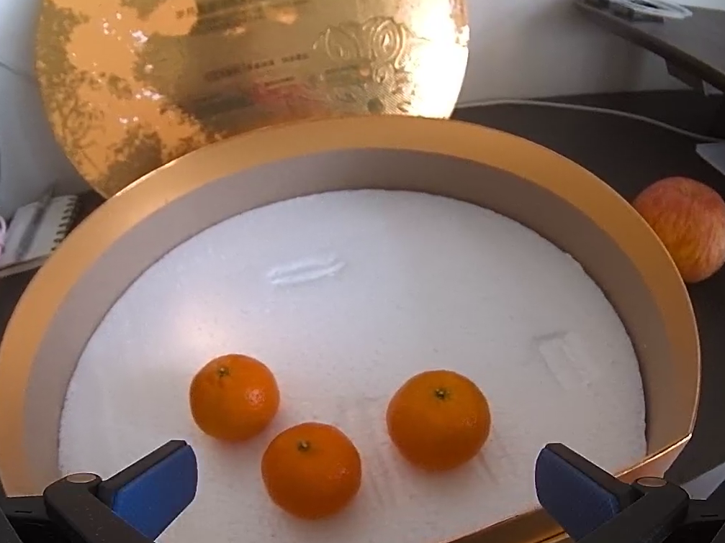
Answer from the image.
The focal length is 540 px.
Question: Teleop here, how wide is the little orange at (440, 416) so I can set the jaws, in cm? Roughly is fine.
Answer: 5 centimeters

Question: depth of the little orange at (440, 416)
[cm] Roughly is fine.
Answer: Somewhere near 24 centimeters.

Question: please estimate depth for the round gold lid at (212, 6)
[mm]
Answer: Roughly 353 millimeters from the viewpoint.

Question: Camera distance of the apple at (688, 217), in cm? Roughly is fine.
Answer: About 31 centimeters.

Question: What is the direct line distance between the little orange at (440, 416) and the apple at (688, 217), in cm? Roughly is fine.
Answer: I'd say 23 centimeters.

